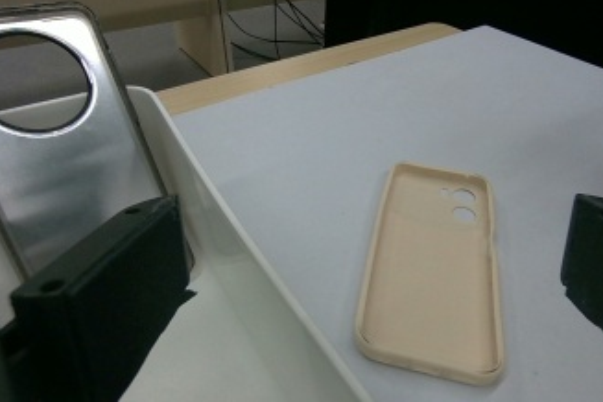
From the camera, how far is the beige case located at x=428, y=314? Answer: Approximately 23.7 cm.
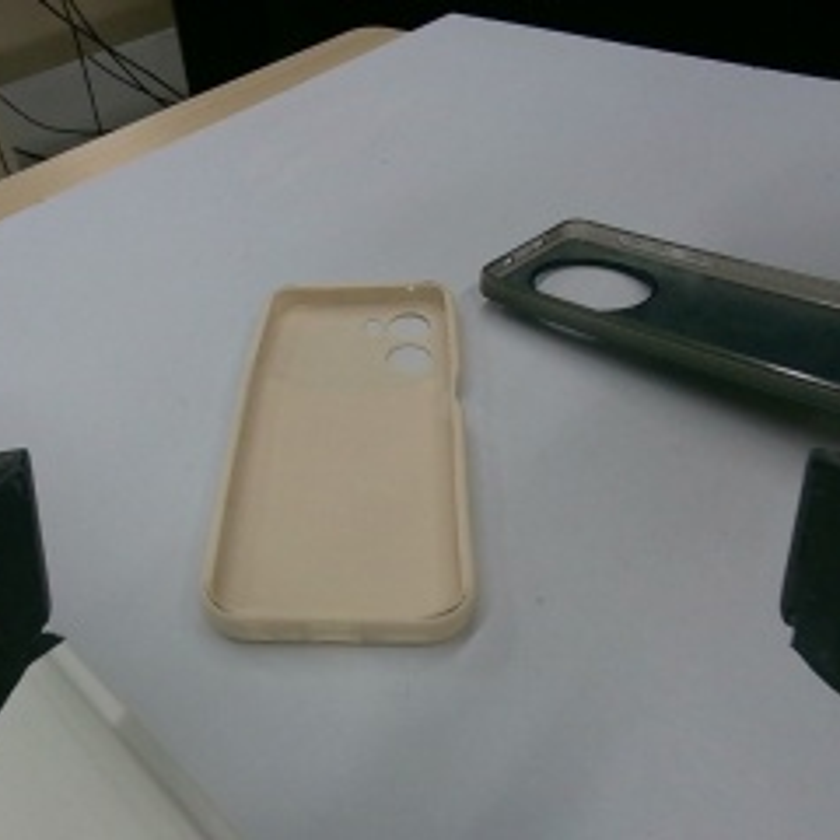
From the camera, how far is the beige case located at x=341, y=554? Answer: Approximately 24.2 cm.
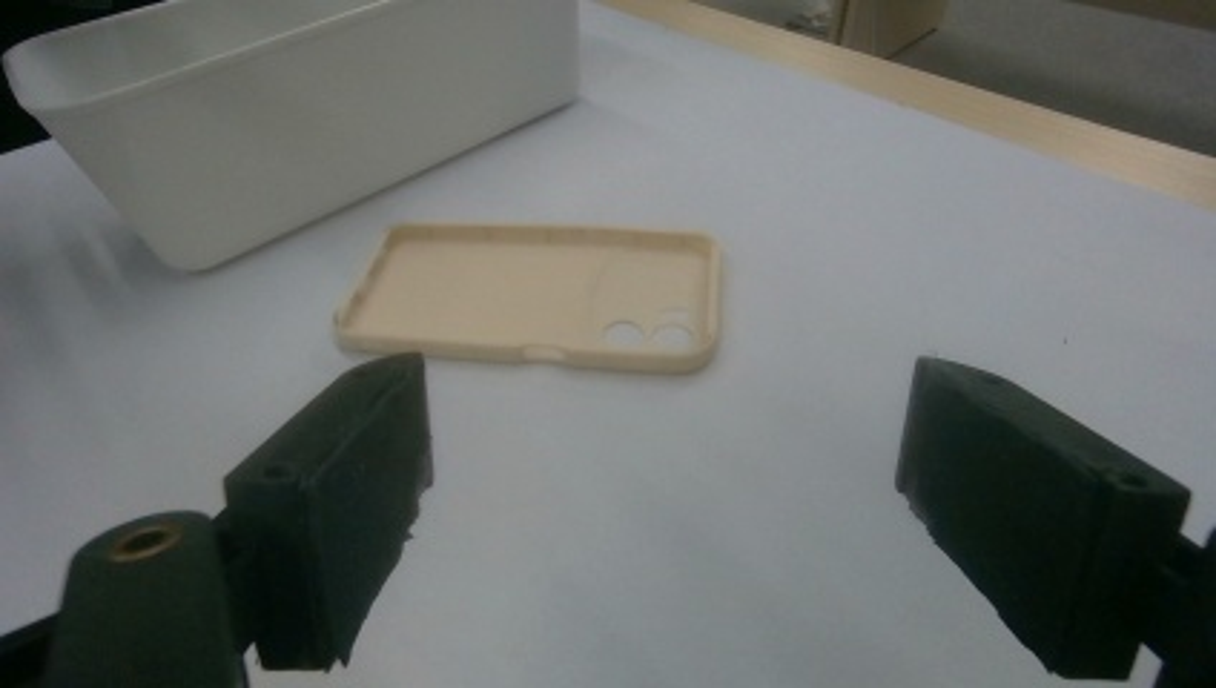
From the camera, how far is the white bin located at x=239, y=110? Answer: Approximately 28.3 cm.
